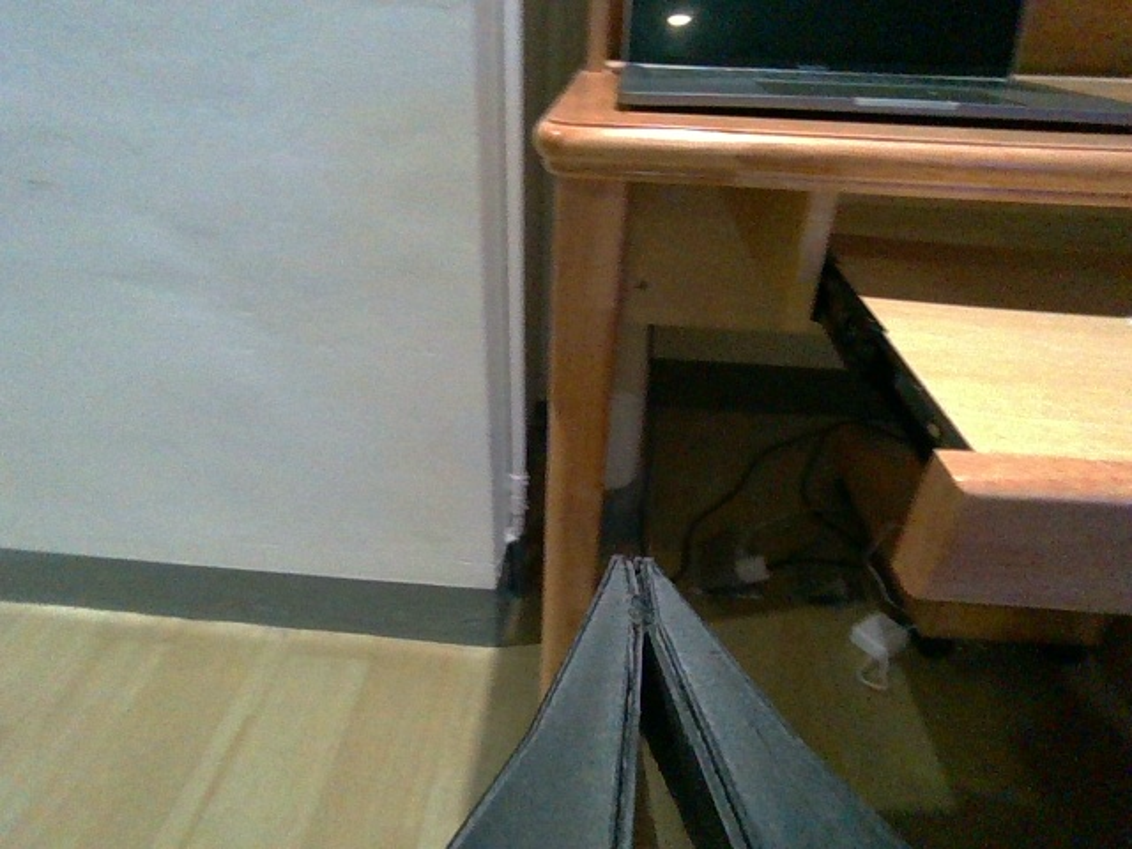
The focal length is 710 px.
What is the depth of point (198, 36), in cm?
60.6
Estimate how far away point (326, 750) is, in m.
0.872
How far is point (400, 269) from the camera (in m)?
0.716
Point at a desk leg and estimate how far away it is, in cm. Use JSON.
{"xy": [588, 204], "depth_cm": 37.2}
